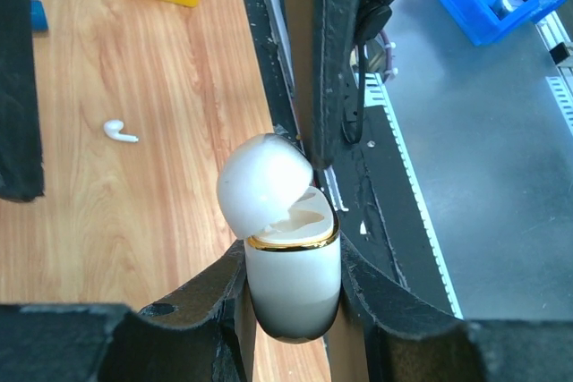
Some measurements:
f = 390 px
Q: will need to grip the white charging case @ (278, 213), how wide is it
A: 2.1cm
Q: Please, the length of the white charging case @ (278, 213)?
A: 4.8cm
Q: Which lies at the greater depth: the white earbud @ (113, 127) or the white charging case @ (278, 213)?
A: the white earbud
